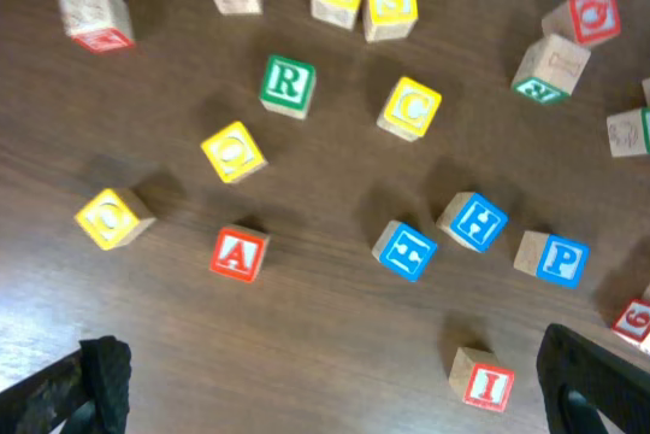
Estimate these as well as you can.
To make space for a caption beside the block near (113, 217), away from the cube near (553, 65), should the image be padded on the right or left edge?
Left.

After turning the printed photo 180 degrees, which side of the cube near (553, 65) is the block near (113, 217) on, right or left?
Right.

